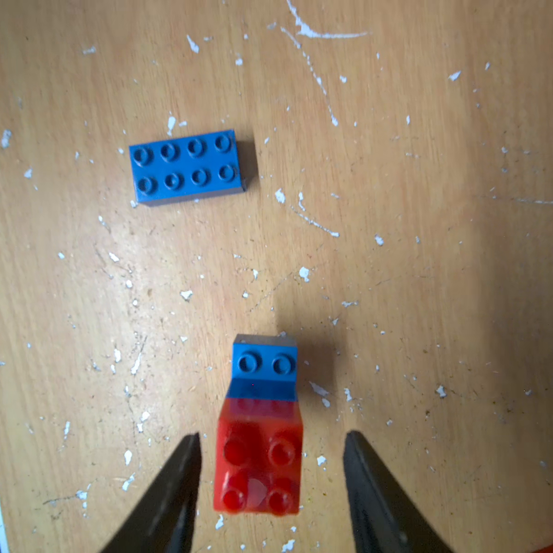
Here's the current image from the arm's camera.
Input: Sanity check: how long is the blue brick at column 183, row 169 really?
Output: 2.5 in
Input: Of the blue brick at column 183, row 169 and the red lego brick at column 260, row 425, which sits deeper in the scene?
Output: the blue brick
